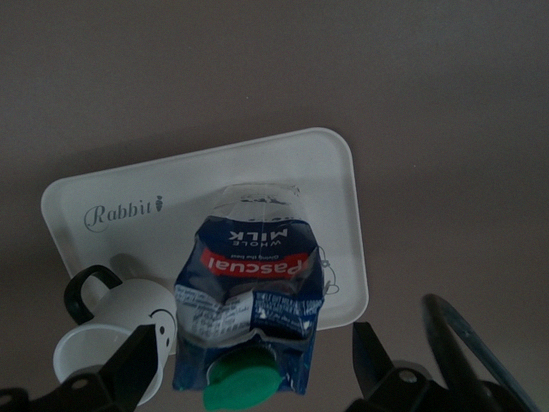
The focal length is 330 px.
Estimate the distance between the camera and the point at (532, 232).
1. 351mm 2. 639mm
1
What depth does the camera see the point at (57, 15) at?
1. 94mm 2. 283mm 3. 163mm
2
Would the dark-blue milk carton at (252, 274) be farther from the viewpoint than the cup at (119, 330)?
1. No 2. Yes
1
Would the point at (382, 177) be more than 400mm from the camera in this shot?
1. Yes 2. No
2
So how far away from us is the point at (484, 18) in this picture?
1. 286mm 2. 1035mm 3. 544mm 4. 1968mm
1
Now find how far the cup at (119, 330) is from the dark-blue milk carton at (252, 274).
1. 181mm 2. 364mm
1
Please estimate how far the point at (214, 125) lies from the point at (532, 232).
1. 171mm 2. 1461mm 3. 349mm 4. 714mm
3
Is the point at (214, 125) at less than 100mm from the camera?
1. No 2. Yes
1
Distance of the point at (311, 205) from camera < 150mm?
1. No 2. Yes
1
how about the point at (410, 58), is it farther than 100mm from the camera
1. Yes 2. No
1
